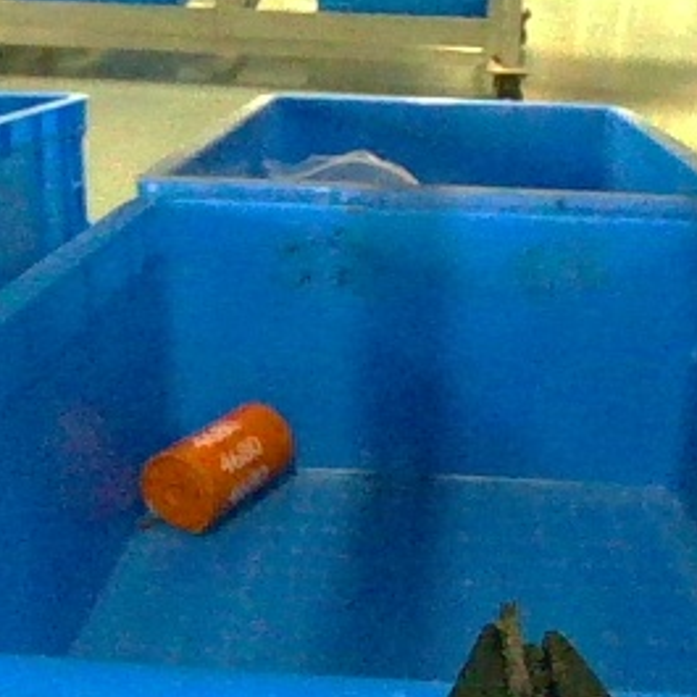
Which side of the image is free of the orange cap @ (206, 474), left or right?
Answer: Right
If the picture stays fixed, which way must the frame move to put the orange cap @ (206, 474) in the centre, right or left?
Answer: Left
